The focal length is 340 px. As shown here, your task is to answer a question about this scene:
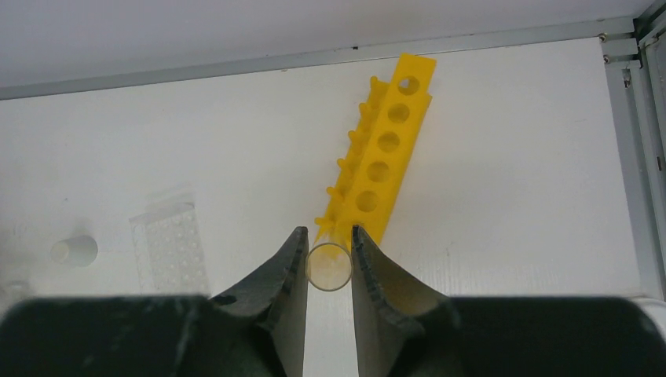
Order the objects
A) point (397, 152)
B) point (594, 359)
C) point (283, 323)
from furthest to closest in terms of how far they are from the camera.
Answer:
point (397, 152) → point (283, 323) → point (594, 359)

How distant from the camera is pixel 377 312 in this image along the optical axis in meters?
0.071

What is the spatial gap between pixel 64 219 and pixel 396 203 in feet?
1.618

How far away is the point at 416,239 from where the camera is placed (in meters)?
0.407

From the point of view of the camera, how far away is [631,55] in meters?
0.420

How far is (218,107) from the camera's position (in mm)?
492

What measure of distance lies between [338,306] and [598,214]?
31.3cm

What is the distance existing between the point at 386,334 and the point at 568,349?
0.033m

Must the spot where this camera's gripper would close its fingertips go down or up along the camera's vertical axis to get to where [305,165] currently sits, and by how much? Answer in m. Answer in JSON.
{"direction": "up", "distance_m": 0.052}

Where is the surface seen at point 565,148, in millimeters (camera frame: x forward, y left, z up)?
(395, -273, 51)

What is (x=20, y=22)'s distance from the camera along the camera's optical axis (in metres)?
0.422

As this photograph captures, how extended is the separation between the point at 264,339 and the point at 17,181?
0.689 metres

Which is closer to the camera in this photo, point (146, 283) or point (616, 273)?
point (616, 273)

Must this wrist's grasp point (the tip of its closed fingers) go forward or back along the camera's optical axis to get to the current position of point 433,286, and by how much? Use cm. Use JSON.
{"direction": "forward", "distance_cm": 24.4}

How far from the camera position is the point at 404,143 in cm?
33.9

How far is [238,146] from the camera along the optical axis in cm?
47.4

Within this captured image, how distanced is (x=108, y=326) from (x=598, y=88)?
517mm

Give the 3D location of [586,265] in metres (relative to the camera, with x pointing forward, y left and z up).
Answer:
(0.368, -0.277, -0.081)

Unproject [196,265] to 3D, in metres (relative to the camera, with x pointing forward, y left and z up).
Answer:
(0.453, 0.183, -0.100)

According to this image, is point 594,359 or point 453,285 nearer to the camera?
point 594,359

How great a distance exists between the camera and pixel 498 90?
421mm

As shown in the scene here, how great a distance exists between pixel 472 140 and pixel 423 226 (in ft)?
0.400

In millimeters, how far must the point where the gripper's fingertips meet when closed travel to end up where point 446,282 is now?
290

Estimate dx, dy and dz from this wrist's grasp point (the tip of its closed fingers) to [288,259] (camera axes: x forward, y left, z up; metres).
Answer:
(-0.046, 0.012, -0.003)

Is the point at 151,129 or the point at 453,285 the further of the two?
the point at 151,129

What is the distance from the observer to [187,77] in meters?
0.515

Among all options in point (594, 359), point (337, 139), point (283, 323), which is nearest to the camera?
point (594, 359)
